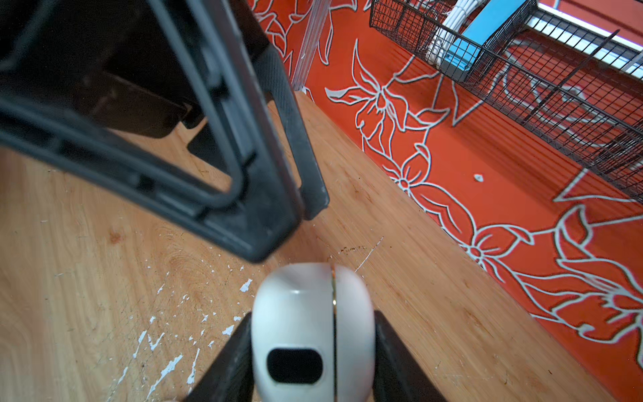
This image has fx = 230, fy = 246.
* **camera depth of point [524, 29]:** 40.5 cm
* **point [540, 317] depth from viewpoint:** 49.8 cm
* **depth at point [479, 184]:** 52.5 cm
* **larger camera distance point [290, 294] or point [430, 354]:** point [430, 354]
